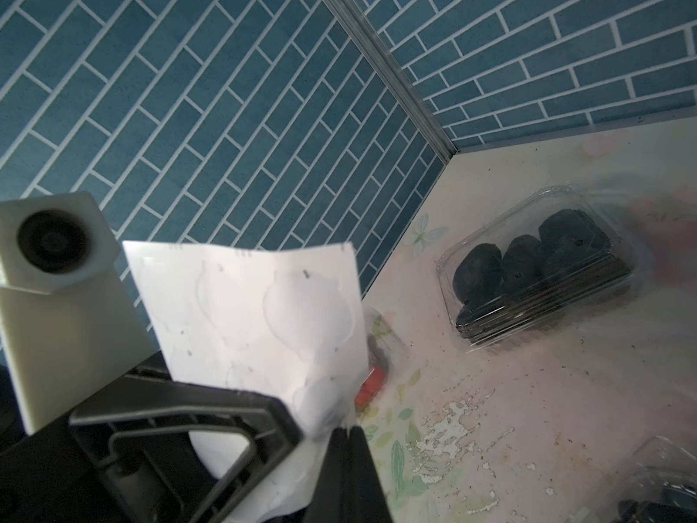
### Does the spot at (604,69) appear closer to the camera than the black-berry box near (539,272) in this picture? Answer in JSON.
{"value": false}

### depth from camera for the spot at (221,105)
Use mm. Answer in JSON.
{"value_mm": 547}

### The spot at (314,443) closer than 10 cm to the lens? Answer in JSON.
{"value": true}

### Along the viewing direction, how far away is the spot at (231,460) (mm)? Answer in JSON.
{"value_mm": 93}

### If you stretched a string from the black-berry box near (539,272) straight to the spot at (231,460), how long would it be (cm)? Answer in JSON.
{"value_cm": 36.0}

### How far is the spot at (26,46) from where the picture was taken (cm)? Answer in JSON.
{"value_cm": 41.9}

